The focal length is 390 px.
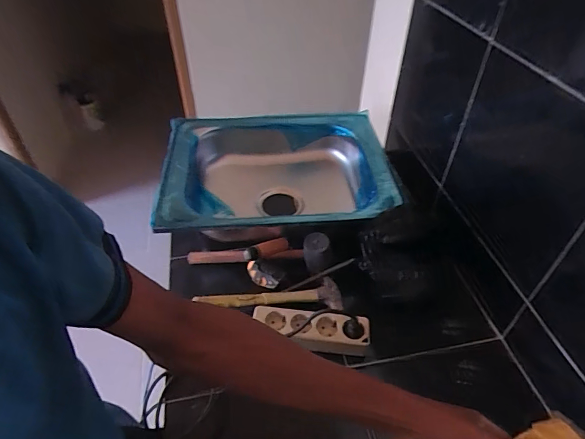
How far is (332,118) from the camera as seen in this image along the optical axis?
1.060 metres

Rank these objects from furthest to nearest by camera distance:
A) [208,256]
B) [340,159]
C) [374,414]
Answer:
[340,159] > [208,256] > [374,414]

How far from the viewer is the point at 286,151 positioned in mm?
1102

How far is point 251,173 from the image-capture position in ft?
3.500

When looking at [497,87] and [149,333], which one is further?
[497,87]

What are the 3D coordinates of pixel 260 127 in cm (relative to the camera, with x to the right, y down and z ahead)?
(-8.6, -24.8, 105.3)

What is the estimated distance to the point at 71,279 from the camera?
0.916 ft

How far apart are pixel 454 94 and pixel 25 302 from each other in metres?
1.078

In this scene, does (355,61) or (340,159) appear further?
(340,159)

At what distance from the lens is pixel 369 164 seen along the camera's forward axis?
99.1cm

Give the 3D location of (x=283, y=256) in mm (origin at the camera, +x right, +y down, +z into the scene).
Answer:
(-19, 76, 795)

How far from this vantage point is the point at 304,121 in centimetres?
105.2

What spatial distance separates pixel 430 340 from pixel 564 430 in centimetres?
32.8

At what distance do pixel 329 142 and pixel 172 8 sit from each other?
1.343 metres

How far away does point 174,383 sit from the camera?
0.640 m

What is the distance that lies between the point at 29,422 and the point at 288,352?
23.3cm

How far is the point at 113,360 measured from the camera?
666 millimetres

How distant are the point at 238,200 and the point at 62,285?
81.7 centimetres

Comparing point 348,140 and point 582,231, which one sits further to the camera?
point 348,140

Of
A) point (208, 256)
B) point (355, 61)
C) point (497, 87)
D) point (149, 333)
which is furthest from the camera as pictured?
point (355, 61)

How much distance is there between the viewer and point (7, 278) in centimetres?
23.6

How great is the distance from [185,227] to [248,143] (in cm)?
42.1

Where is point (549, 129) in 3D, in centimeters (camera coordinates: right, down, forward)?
(47.8, -16.7, 72.7)
